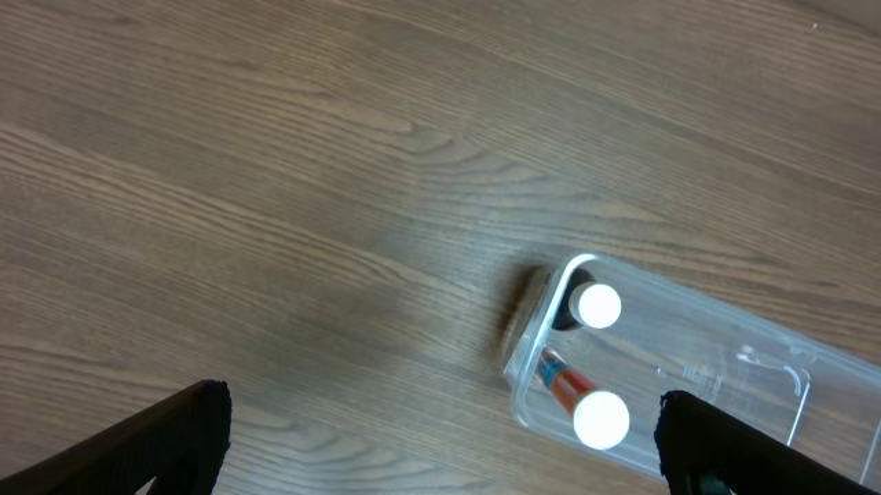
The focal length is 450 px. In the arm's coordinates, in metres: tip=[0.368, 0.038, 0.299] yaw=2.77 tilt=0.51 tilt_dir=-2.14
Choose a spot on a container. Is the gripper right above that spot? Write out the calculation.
Container: pixel (683, 343)
Going straight down, the gripper lands at: (403, 299)
Offset right in the picture ≈ 0.264 m
Offset up in the picture ≈ -0.040 m
Picture right, in the arm's axes = (cos(yaw), sin(yaw)) = (cos(2.77), sin(2.77)) = (-0.932, 0.363)
Picture up, in the arm's axes = (-sin(yaw), cos(yaw)) = (-0.363, -0.932)
Move = offset right · picture right + offset up · picture up = 0.264 · (-0.932, 0.363) + (-0.040) · (-0.363, -0.932) = (-0.232, 0.133) m
Goal = tip + move = (0.368, 0.038) + (-0.232, 0.133) = (0.136, 0.171) m
Distance to move = √((-0.232)² + 0.133²) = 0.267 m
Lined up (within 0.02 m)? 0.267 ≥ 0.02, so no
